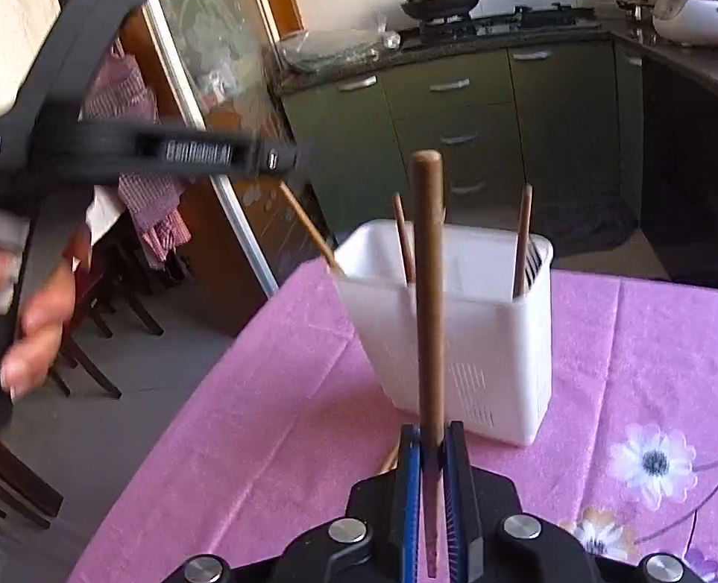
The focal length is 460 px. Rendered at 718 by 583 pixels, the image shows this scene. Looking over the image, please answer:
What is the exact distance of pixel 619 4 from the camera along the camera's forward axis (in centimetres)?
137.2

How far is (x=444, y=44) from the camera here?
1.481 metres

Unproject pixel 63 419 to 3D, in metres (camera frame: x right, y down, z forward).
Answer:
(-1.445, 0.563, 1.818)

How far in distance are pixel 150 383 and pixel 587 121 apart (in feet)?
6.731

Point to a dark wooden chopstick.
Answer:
(429, 286)

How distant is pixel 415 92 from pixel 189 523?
159.5cm

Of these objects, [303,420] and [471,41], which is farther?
[471,41]

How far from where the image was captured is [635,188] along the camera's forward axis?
1461 mm

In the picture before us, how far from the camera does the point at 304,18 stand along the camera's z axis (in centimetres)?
193.7

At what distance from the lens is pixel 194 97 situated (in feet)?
4.076

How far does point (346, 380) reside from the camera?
17.73 inches

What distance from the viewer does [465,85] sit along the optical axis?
1.543m

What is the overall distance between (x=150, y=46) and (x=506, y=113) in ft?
4.097

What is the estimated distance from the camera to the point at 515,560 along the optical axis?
6.7 cm

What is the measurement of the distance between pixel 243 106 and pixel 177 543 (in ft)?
4.797

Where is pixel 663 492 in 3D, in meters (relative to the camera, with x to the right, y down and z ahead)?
(0.215, 0.143, 0.253)

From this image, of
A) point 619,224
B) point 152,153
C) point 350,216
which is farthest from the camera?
point 350,216

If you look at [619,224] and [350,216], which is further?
[350,216]
